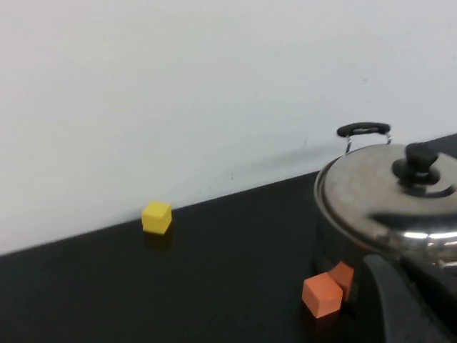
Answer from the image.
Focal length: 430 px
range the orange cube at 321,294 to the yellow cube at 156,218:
10.8 in
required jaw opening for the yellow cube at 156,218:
2.0 in
